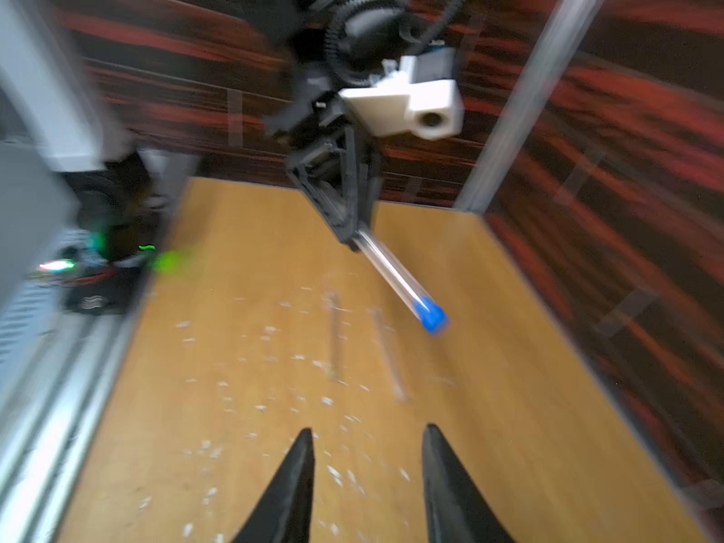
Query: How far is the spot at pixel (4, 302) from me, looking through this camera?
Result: Maybe 0.368 m.
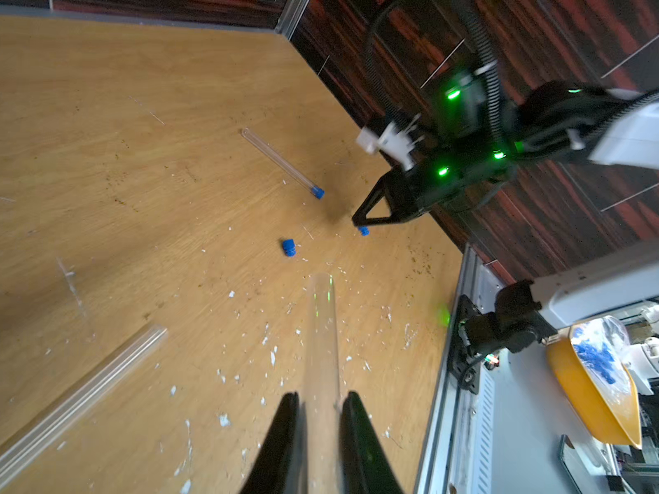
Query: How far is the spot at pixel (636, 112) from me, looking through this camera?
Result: Maybe 0.265 m.
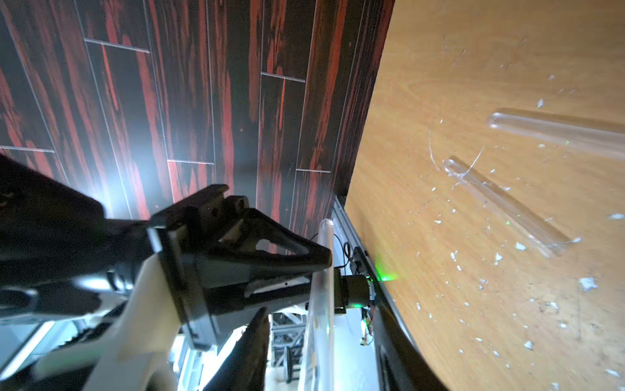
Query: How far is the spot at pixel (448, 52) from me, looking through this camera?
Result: Maybe 0.314 m.
